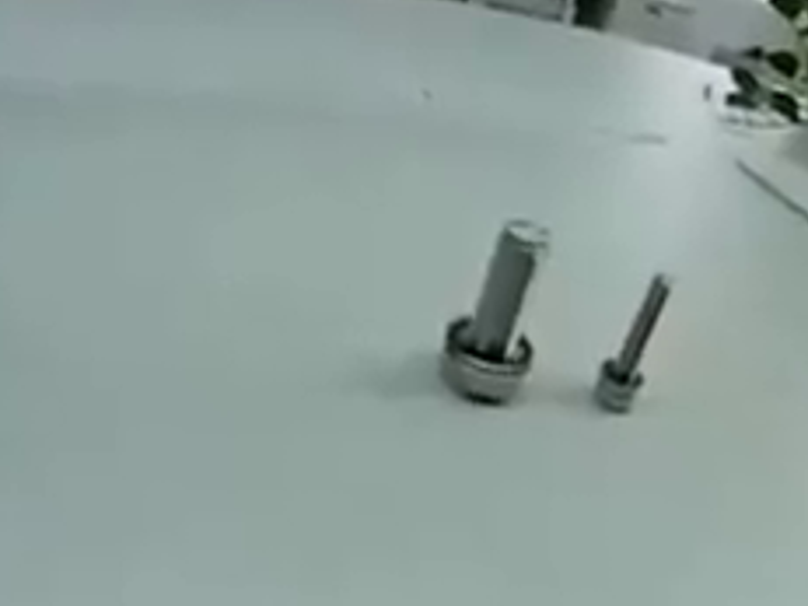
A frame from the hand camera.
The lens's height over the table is 0.179 m.
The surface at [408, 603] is 0.000 m above the table.
